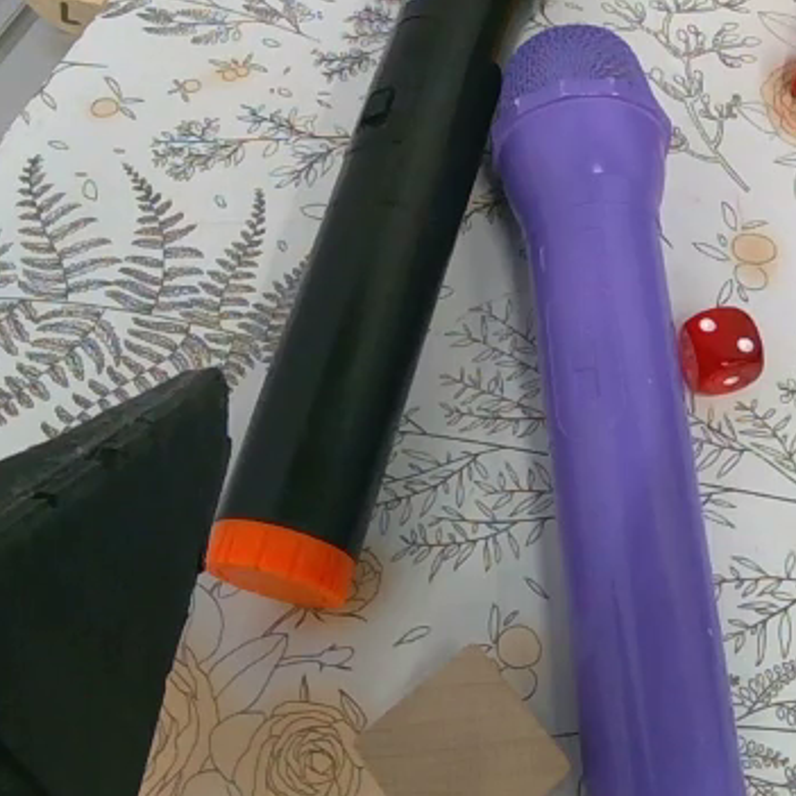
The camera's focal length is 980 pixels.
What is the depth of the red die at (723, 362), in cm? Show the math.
Physical size ≈ 2.1 cm
Endpoints: (713, 310), (730, 392)
Size in pixels = √((730 − 713)² + (392 − 310)²) = 84 px
Depth = focal length × physical size ÷ size in pixels = 980 × 2.1 ÷ 84 = 24.5 cm
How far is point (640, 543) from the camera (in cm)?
20.2
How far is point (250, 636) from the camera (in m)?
0.222
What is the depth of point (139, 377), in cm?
25.8
